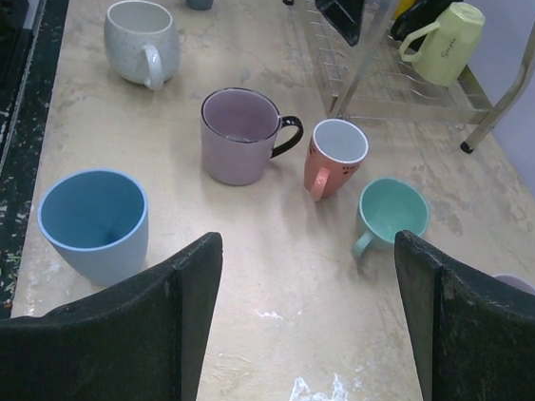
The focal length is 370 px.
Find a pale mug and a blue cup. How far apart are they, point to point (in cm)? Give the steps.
Pale mug: pixel (140, 22), depth ≈ 50.4 cm
Blue cup: pixel (93, 213), depth ≈ 34.2 cm
Offset in the image plane ≈ 25.6 cm
Depth offset = 50.4 − 34.2 = 16.2 cm
Total distance = √(offset in the image plane² + depth offset²) = √(25.6² + 16.2²) = 30.3 cm
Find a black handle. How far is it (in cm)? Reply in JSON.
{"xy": [288, 122], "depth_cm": 44.9}
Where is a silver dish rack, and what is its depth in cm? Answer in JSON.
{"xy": [374, 77], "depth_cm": 68.7}
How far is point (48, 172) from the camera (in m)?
0.41
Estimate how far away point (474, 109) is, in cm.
58.3
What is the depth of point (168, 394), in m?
0.09
